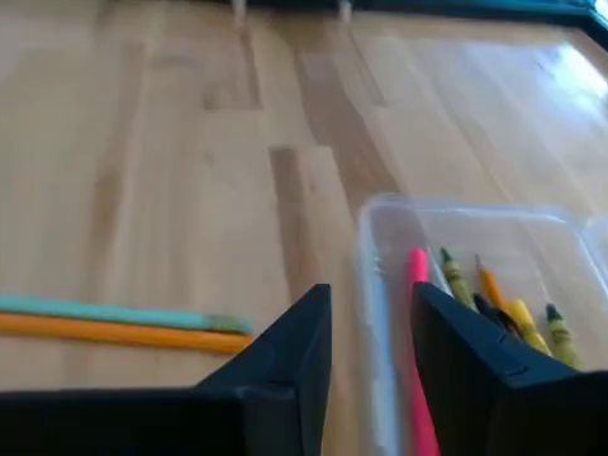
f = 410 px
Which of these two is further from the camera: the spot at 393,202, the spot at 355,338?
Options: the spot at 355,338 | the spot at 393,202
the spot at 393,202
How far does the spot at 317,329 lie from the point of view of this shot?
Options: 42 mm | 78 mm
78 mm
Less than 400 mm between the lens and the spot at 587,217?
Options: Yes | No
Yes
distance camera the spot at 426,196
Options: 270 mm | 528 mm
270 mm
